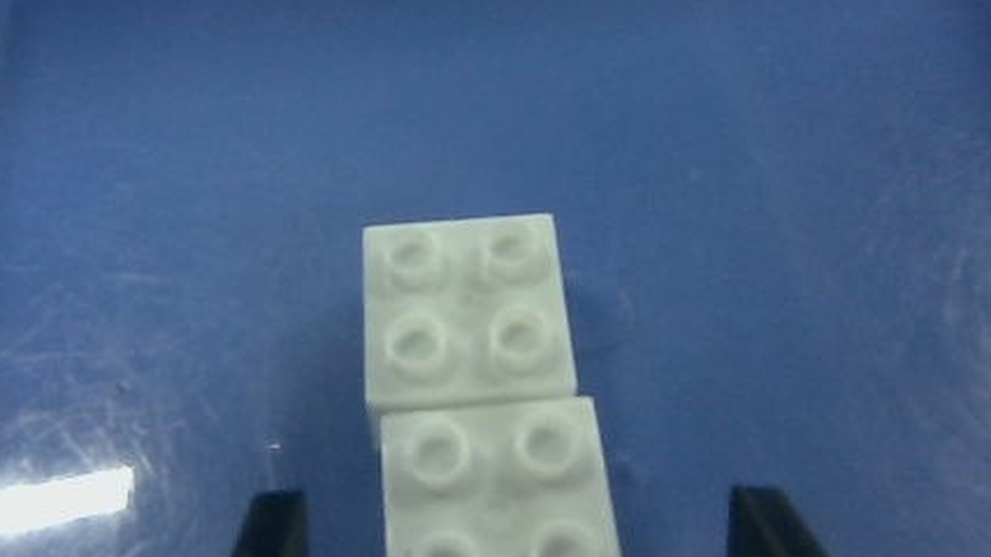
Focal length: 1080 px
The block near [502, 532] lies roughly 13 millimeters from the fingertips.
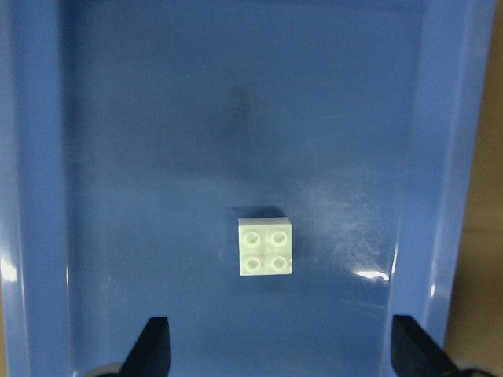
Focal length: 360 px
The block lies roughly 71 millimeters from the fingertips.
